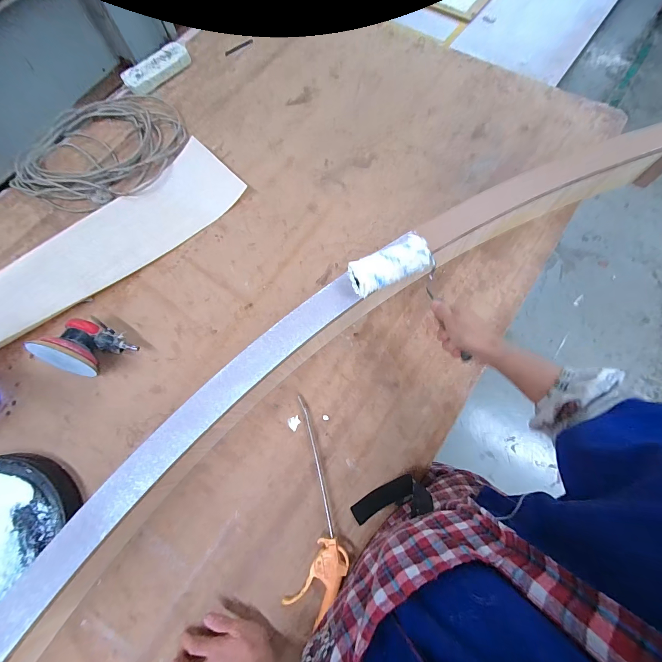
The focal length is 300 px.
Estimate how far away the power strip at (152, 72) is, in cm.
85.5
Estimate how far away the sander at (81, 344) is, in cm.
58.1
